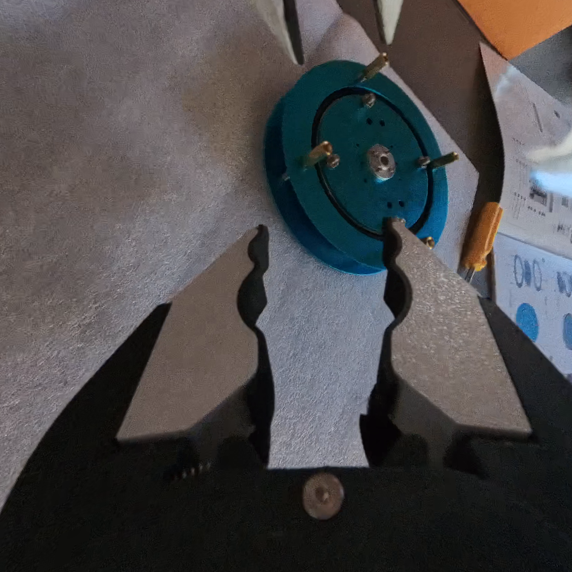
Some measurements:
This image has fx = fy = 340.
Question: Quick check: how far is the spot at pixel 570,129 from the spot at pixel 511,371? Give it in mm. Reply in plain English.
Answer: In the real scene, the spot at pixel 570,129 and the spot at pixel 511,371 are separated by 492 mm, point to point.

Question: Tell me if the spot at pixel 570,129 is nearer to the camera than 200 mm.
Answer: No.

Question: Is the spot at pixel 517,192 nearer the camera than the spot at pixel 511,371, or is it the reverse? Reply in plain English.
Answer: Between the spot at pixel 517,192 and the spot at pixel 511,371, the one that comes first in depth is the spot at pixel 511,371.

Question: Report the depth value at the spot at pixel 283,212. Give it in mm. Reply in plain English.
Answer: The spot at pixel 283,212 sits 173 mm from the camera.

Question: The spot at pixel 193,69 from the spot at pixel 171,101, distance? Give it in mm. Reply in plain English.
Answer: distance from the spot at pixel 193,69 to the spot at pixel 171,101 is roughly 22 mm

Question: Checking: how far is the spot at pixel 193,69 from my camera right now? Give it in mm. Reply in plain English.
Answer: The estimated depth of the spot at pixel 193,69 from the camera is 162 mm.

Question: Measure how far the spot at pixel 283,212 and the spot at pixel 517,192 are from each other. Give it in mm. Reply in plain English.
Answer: As the crow flies, the spot at pixel 283,212 to the spot at pixel 517,192 is 250 mm.

